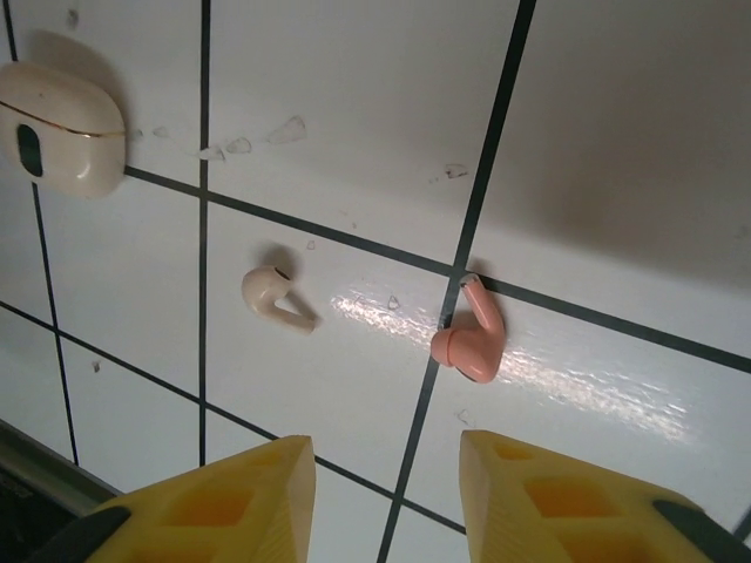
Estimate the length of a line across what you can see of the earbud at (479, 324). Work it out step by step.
Real span ≈ 2.5 cm
Edge pixels: (457, 369), (494, 296)
Span in pixels = sqrt((494 - 457)^2 + (369 - 296)^2) = 82 px
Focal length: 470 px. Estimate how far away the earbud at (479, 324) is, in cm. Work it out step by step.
Distance = focal length * real span / span in pixels = 470 * 2.5 / 82 = 14.3 cm
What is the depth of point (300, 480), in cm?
8.0
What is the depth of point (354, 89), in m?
0.137
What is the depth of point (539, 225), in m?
0.129
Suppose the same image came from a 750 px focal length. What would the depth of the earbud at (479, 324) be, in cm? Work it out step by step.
Distance = focal length * real span / span in pixels = 750 * 2.5 / 82 = 22.9 cm
